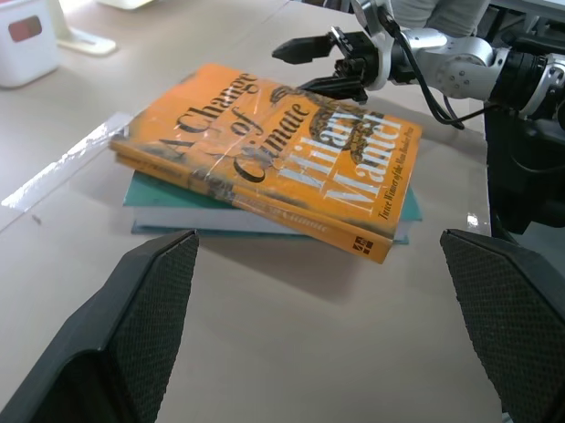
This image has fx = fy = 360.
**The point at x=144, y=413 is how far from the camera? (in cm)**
Approx. 6.5 cm

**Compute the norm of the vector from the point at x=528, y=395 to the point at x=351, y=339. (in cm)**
Approx. 20.2 cm

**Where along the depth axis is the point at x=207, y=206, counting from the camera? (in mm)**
Approx. 293 mm

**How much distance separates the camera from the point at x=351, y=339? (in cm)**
Approx. 26.0 cm

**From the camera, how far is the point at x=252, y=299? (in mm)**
Approx. 273 mm

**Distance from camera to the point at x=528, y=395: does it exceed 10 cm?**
No

